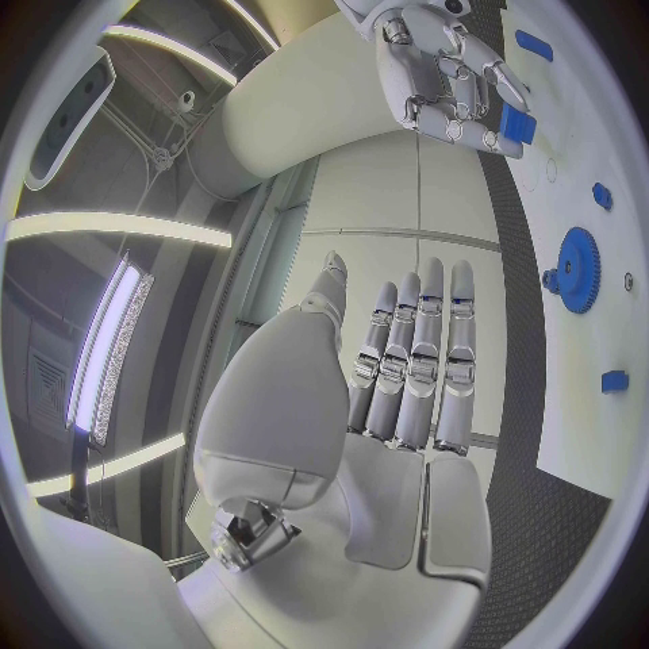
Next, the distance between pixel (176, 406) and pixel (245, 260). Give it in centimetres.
about 143.7 centimetres

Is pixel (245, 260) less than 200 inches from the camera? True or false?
true

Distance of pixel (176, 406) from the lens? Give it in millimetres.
about 1444 millimetres

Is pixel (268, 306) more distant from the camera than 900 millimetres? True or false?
true

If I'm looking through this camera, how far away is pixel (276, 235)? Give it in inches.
about 77.5 inches

